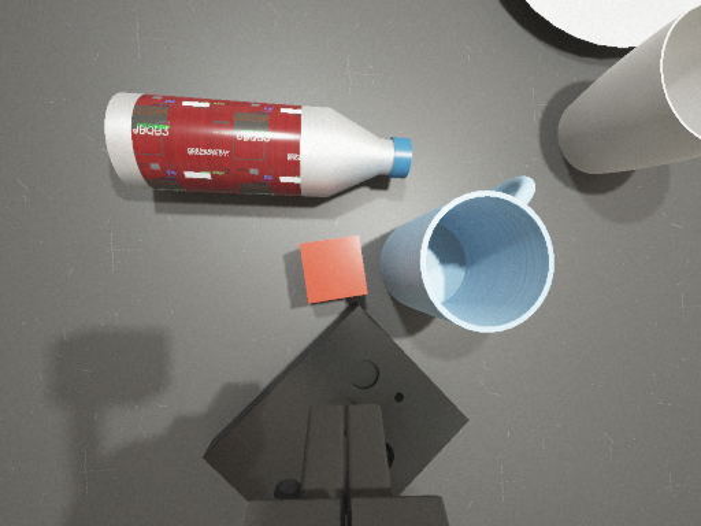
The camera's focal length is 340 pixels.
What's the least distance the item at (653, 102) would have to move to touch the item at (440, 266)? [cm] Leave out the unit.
8.6
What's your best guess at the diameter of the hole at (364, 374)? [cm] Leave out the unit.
2.3
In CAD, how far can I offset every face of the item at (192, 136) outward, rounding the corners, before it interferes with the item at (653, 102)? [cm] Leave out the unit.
14.7
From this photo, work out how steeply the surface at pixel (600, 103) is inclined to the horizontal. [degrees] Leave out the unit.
84
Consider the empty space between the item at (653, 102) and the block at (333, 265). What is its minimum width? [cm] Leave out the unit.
20.5
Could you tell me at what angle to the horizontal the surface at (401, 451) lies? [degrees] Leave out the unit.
1
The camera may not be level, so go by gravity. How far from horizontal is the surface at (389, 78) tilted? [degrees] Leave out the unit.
0
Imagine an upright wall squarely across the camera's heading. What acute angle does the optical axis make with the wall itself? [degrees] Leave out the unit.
7
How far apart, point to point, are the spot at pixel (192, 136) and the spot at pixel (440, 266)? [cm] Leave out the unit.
21.1
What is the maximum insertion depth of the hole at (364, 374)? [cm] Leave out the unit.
0.6
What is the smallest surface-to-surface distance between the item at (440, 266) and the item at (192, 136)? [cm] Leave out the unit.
3.1
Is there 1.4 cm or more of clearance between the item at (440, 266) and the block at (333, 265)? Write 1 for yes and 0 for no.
1
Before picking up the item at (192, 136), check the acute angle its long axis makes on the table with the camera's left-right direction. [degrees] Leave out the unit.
1
